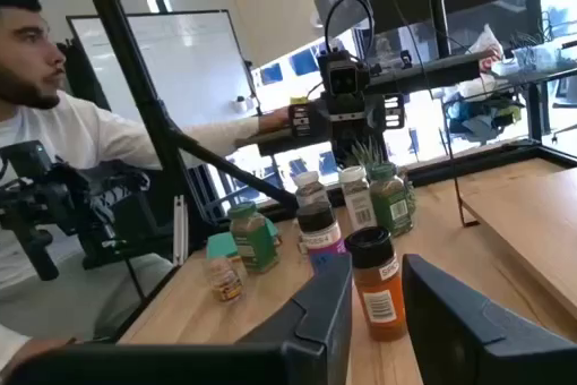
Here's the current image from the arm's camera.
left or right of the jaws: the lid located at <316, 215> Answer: left
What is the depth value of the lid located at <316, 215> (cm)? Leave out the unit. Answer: 44.9
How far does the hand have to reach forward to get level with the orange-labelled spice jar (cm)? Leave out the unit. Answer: 19.0
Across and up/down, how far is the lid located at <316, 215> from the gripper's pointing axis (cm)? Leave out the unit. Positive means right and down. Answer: [-4.5, 11.5]
